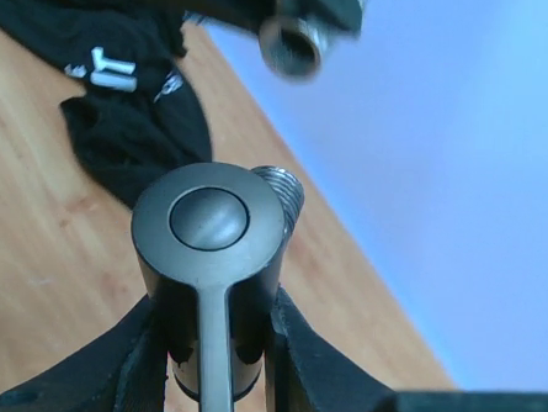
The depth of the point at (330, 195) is 82.2 centimetres.
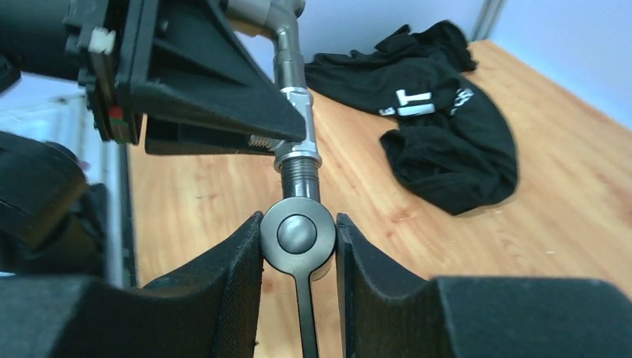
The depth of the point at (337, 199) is 39.9 centimetres.
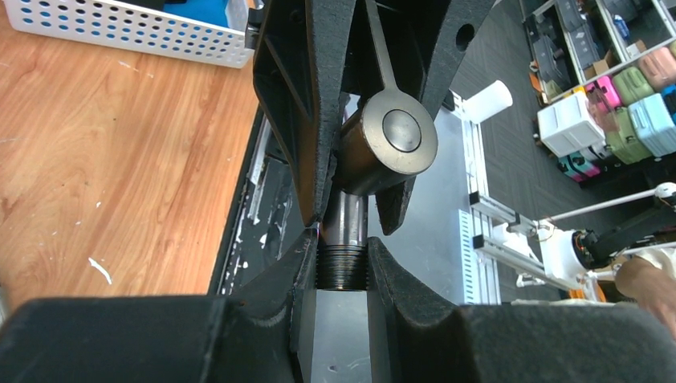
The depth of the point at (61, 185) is 36.3 centimetres.
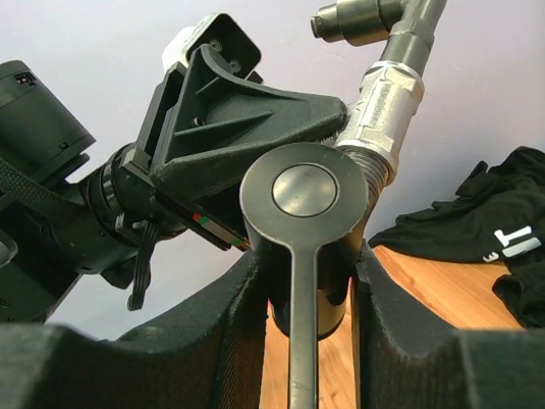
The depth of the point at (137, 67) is 56.4 centimetres.
